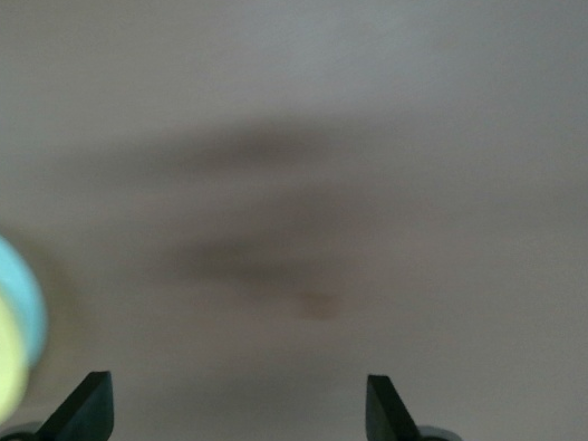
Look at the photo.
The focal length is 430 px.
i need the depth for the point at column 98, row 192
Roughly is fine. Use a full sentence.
The point at column 98, row 192 has a depth from the camera of 327mm.
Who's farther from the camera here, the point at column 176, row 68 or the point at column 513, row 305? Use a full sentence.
Of the point at column 176, row 68 and the point at column 513, row 305, the one farther from the camera is the point at column 513, row 305.
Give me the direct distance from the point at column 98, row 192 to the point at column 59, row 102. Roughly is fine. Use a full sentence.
Between the point at column 98, row 192 and the point at column 59, row 102, the distance is 71mm.
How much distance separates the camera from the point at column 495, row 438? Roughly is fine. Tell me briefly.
The depth of the point at column 495, row 438 is 383mm.
